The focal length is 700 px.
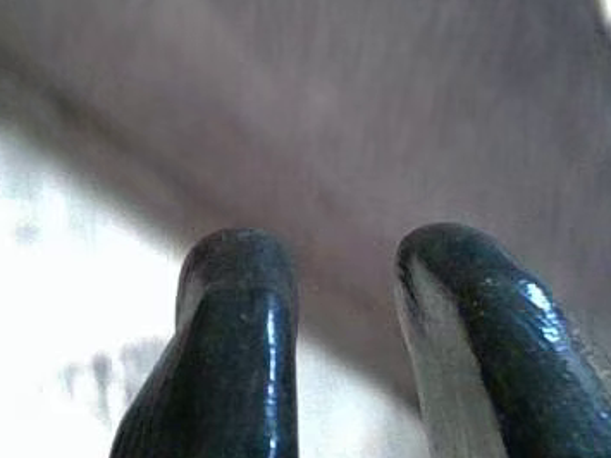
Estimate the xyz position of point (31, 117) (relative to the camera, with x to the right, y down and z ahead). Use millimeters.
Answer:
(-311, -126, 767)

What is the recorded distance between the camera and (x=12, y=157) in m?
0.821

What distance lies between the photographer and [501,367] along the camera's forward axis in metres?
0.067

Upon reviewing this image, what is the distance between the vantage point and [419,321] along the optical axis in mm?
93

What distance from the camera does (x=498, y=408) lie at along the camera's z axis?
66mm

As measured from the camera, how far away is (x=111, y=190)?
83.1 cm

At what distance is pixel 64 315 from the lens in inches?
31.10

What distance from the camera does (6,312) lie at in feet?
2.448

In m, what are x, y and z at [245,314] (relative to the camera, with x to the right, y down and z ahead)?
(-0.006, 0.009, 0.072)

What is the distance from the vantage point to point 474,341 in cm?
7.2

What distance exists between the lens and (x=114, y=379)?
2.627 feet

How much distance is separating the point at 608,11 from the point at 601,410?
879mm

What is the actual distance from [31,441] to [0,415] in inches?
1.72

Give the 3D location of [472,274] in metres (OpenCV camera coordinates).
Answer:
(0.019, 0.005, 0.081)
